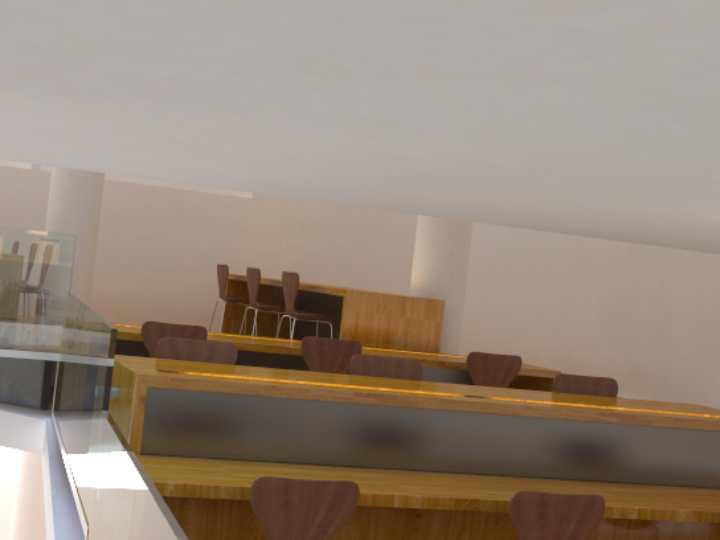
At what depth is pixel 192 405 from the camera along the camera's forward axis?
4610 mm

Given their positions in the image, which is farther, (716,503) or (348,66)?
(716,503)

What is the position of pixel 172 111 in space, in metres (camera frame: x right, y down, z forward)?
(-0.22, -0.19, 1.39)

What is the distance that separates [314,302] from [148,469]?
6749 millimetres

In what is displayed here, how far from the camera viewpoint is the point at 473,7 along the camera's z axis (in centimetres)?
73

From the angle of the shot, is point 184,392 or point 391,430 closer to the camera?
point 184,392

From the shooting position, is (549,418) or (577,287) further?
(577,287)

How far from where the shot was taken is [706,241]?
2.73 metres

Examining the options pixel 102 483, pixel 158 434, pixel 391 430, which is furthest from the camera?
pixel 391 430

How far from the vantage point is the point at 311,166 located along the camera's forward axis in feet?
6.22

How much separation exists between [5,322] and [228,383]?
318cm

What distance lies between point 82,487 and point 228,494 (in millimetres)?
1047

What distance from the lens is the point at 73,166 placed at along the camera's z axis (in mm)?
2479

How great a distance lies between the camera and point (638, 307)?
937 centimetres

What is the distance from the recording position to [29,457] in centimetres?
920

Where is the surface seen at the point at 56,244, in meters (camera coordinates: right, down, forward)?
(-1.95, -0.17, 7.44)

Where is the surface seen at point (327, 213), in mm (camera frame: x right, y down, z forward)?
(-336, -577, 12028)

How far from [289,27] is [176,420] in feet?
12.7

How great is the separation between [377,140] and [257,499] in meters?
2.62

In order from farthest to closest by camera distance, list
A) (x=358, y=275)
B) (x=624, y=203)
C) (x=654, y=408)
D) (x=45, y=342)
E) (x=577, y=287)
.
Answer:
(x=358, y=275) → (x=577, y=287) → (x=45, y=342) → (x=654, y=408) → (x=624, y=203)

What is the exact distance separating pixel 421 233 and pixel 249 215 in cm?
310

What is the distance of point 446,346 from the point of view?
8989 millimetres

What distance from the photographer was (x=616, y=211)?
215cm
